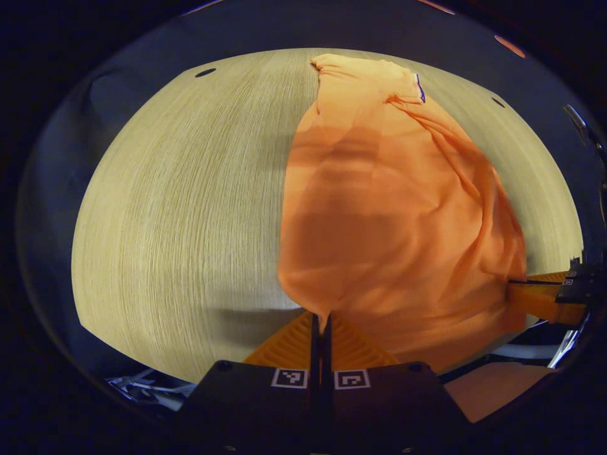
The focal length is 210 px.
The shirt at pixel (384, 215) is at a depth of 0.157 metres.
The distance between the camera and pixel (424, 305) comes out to 0.131 metres.
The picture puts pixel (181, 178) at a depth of 0.165 metres.
